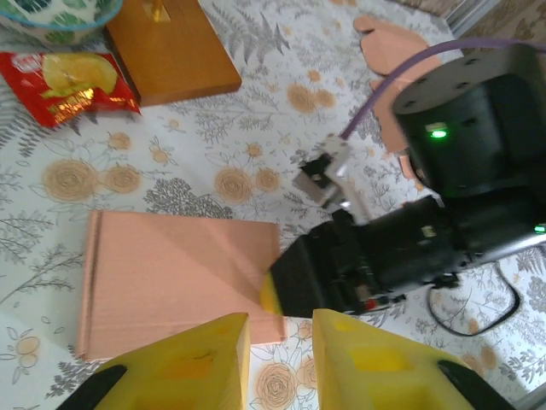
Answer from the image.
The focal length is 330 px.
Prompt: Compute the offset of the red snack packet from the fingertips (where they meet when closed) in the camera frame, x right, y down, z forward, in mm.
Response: (-180, -140, 195)

